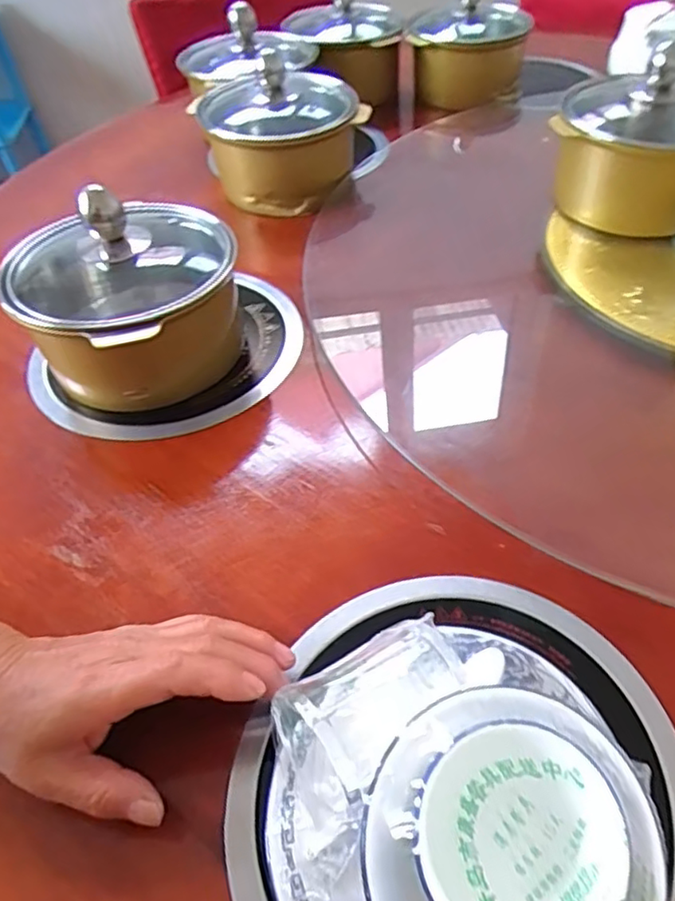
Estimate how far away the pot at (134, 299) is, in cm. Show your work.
Opposite edges: (0, 296), (238, 296)
Actual size: about 18.0 cm
Apparent size = 238 - 0 = 238 px
Focal length: about 610 px
Distance = focal length * actual size / apparent size = 610 * 18.0 / 238 = 46.1 cm
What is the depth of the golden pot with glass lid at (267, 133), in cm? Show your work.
Opposite edges: (222, 187), (355, 91)
Actual size: about 17.8 cm
Apparent size = sqrt((355 - 222)^2 + (187 - 91)^2) = 164 px
Distance = focal length * actual size / apparent size = 610 * 17.8 / 164 = 66.2 cm
